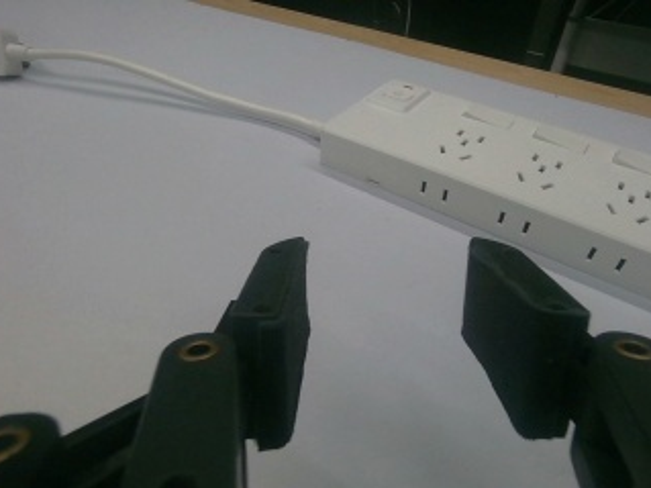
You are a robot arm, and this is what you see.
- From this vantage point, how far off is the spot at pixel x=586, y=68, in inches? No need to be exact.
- 56 inches
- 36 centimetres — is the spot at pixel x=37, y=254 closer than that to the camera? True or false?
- True
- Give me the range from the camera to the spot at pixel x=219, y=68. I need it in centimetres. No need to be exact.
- 38 centimetres
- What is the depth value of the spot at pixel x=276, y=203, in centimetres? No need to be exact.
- 24 centimetres
